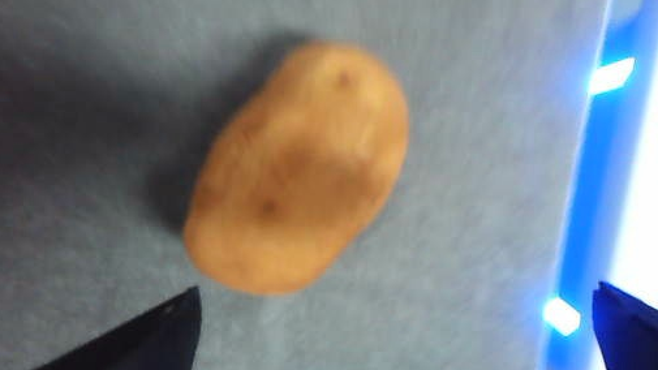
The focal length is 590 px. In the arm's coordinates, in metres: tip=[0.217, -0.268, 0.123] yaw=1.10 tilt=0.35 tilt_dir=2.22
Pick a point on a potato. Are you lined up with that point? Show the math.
Potato: pixel (300, 172)
Where the gripper would land: (355, 239)
Offset right in the picture ≈ -0.021 m
Offset up in the picture ≈ 0.028 m
Picture right, in the arm's axes = (cos(yaw), sin(yaw)) = (cos(1.10), sin(1.10)) = (0.454, 0.891)
Picture up, in the arm's axes = (-sin(yaw), cos(yaw)) = (-0.891, 0.454)
Move = offset right × picture right + offset up × picture up = -0.021 × (0.454, 0.891) + 0.028 × (-0.891, 0.454) = (-0.034, -0.006) m
New position = tip + move = (0.217, -0.268) + (-0.034, -0.006) = (0.183, -0.274) m
Distance to move = √((-0.034)² + (-0.006)²) = 0.035 m
Lined up (within 0.02 m)? 0.035 ≥ 0.02, so no
